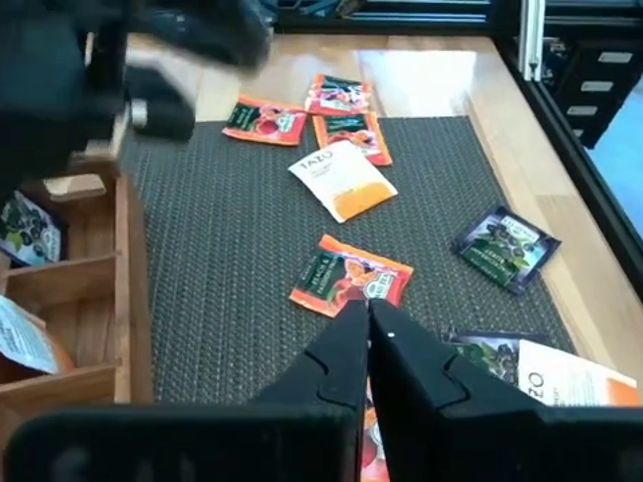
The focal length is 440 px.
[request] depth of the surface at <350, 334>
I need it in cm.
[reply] 8.3 cm
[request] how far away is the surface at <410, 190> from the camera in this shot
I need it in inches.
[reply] 15.6 in
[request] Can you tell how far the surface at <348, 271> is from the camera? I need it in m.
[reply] 0.334 m
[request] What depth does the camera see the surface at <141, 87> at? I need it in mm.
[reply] 193 mm
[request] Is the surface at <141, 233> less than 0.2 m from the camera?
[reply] No
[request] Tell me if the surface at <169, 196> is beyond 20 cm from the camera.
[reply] Yes
